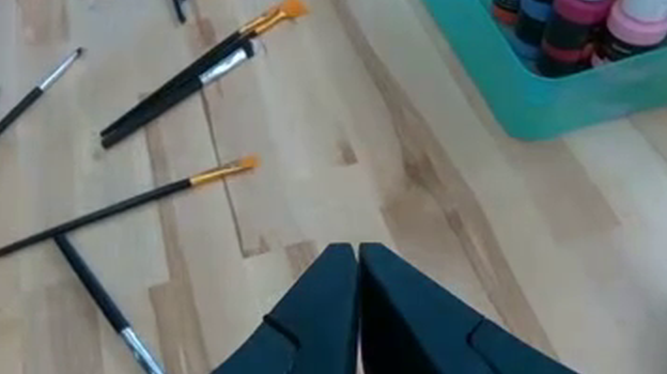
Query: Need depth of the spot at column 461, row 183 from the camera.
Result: approx. 38 centimetres
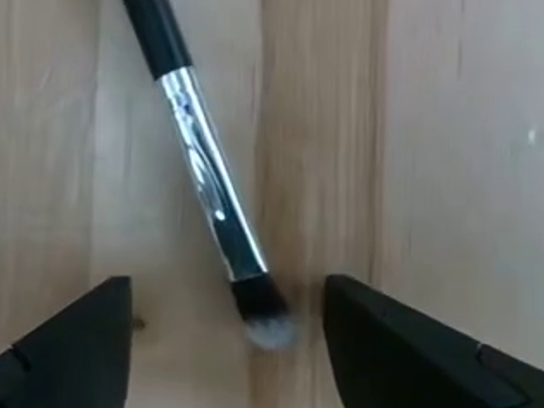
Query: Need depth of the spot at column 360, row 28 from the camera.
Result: approx. 11 centimetres
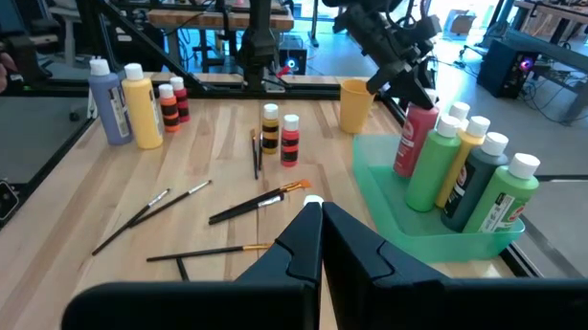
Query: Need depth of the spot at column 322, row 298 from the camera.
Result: approx. 37 centimetres
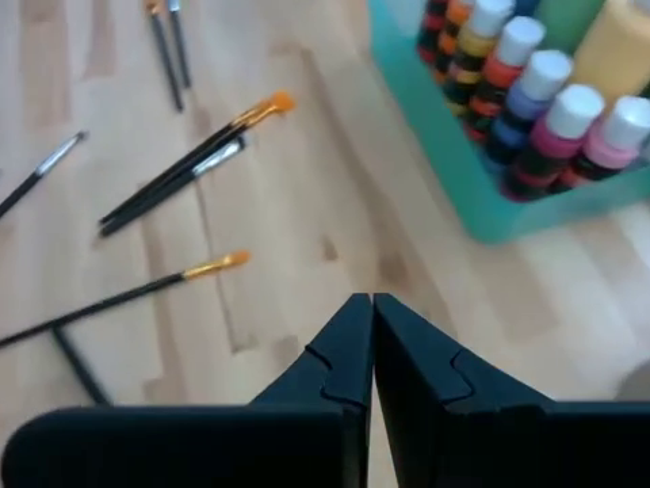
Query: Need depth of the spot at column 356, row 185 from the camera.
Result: approx. 35 centimetres
